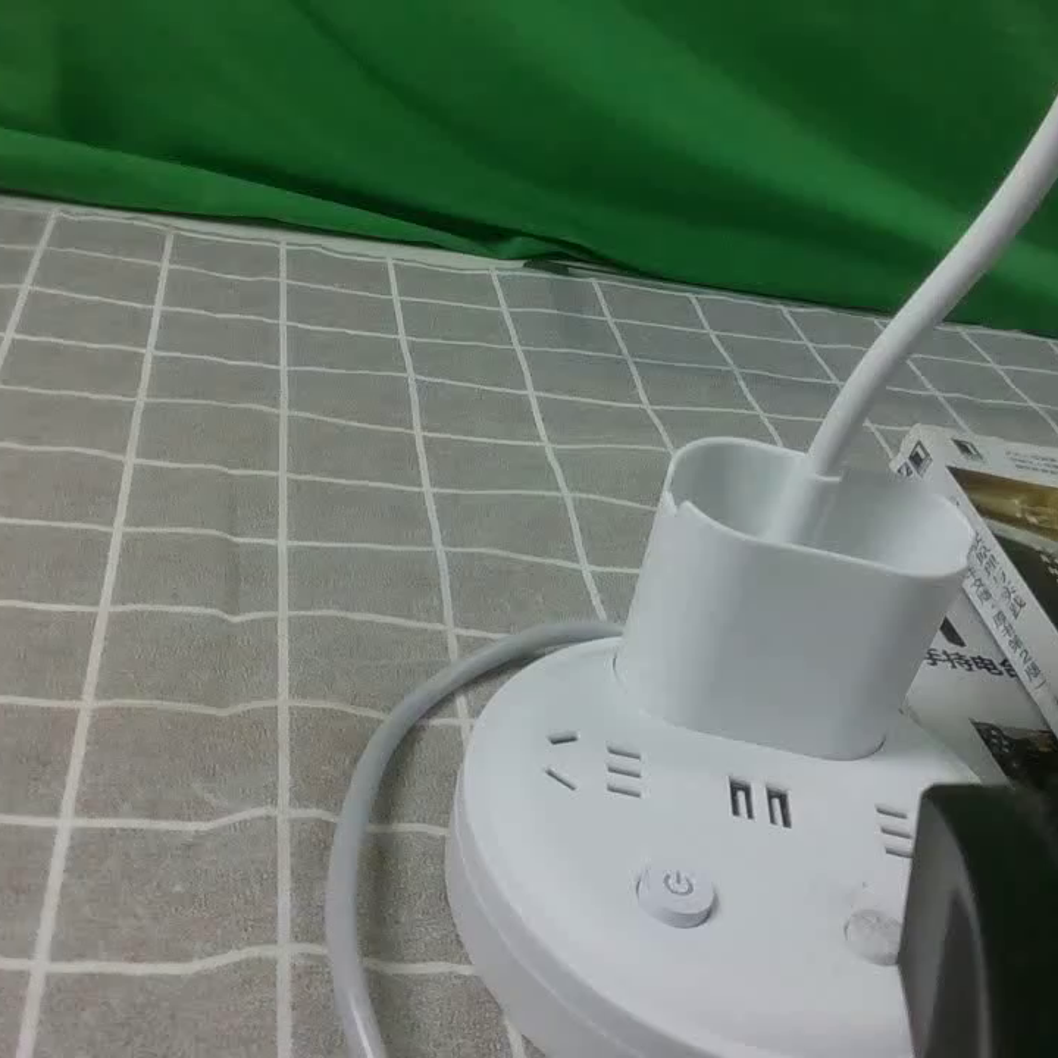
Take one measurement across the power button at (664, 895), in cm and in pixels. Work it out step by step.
Real span ≈ 1.6 cm
Endpoints: (636, 890), (715, 905)
Span in the image = √((715 - 636)² + (905 - 890)²) = 80 px
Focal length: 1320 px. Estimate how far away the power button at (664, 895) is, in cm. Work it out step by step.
Depth = focal length × real span / span in the image = 1320 × 1.6 / 80 = 26.4 cm
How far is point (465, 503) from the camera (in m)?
0.447
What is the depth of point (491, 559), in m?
0.420
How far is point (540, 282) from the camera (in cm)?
62.3
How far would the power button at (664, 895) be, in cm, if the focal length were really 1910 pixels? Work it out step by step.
Depth = focal length × real span / span in the image = 1910 × 1.6 / 80 = 38.2 cm
